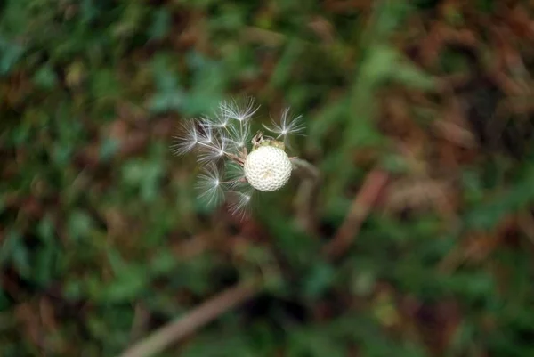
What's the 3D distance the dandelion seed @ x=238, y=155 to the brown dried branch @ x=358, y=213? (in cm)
10.2 cm

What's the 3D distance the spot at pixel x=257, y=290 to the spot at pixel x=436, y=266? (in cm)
6.4 cm

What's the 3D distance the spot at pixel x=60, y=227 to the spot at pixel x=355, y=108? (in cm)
11.9 cm

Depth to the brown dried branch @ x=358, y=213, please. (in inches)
13.7 in

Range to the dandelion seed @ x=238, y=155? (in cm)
25.6 cm

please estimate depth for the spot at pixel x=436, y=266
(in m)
0.344 m

